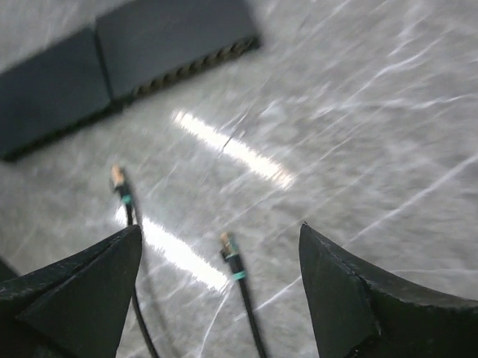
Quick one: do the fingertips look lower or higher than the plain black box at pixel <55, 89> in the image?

lower

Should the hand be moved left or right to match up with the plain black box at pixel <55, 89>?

left

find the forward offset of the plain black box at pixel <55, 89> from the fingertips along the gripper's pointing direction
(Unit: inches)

8.8

